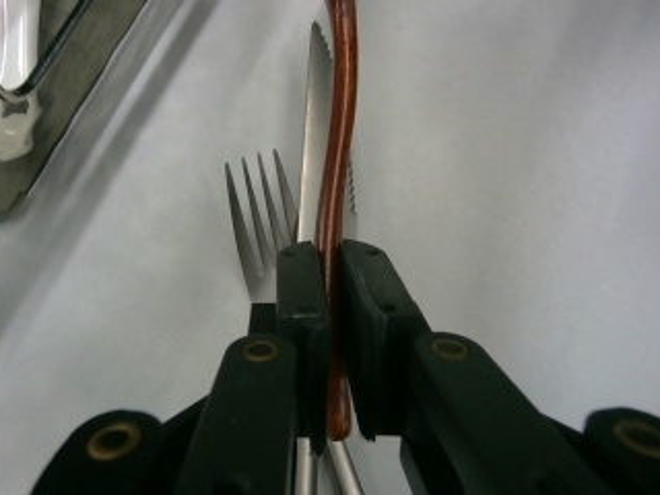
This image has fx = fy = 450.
(1) Estimate the camera's range to the spoon handle seen at x=335, y=194. Use a full sentence.
Solution: Looking through the camera, the spoon handle seen at x=335, y=194 is about 93 mm away.
(2) Estimate the camera's range to pixel x=477, y=287. Use a full sentence.
Solution: Looking through the camera, pixel x=477, y=287 is about 173 mm away.
(3) Estimate the camera's range to the serrated knife seen at x=314, y=114. Use a full sentence.
Solution: Looking through the camera, the serrated knife seen at x=314, y=114 is about 155 mm away.
(4) Estimate the camera's range to pixel x=192, y=351. Use a full sentence.
Solution: Looking through the camera, pixel x=192, y=351 is about 149 mm away.
(5) Estimate the camera's range to the metal fork seen at x=260, y=244. Use a full sentence.
Solution: Looking through the camera, the metal fork seen at x=260, y=244 is about 159 mm away.
(6) Estimate the camera's range to pixel x=384, y=394. Use a full sentence.
Solution: Looking through the camera, pixel x=384, y=394 is about 78 mm away.
